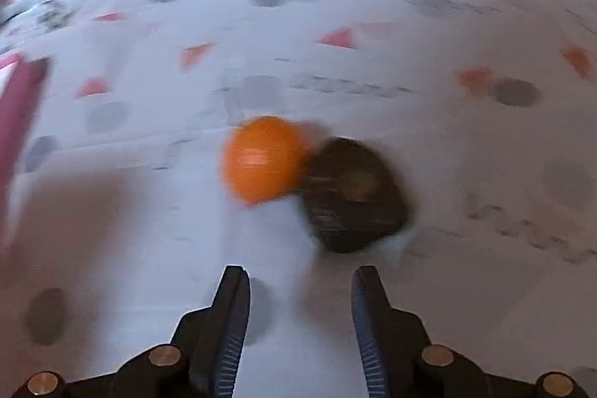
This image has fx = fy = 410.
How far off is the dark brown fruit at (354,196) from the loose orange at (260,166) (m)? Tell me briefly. Around 0.041 meters.
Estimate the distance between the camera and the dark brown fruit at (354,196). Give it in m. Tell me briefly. Approximately 0.164 meters.
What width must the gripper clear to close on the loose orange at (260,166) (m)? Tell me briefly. Around 0.037 meters, I'd say.
